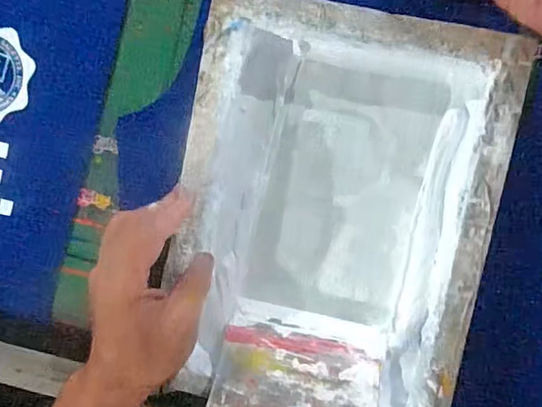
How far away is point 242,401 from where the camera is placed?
1.266 ft

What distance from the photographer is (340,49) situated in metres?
0.437

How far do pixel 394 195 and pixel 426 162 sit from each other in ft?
0.125

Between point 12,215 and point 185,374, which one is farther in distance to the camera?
point 12,215

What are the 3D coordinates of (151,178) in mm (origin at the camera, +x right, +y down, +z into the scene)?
(-108, -22, 462)

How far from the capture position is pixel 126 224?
0.391 meters

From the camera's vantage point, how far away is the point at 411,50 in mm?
400

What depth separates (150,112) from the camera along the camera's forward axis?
1.505 ft

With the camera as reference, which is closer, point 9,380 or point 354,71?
point 354,71

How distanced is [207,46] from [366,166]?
0.541ft

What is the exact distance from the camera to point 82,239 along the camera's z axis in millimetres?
463

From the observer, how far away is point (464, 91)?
42.5 centimetres

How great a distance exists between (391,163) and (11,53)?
13.96 inches

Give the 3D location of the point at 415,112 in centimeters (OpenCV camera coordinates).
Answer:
(11.9, -7.5, 43.4)

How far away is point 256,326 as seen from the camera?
429 mm

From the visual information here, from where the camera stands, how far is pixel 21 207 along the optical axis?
1.533 feet

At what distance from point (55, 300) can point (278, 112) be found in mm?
267

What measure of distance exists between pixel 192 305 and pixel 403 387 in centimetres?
19.2

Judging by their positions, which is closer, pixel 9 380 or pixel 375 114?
pixel 375 114

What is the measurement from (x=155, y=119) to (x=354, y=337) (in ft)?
0.845

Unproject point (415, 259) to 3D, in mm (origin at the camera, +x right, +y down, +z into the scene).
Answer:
(122, 48, 438)
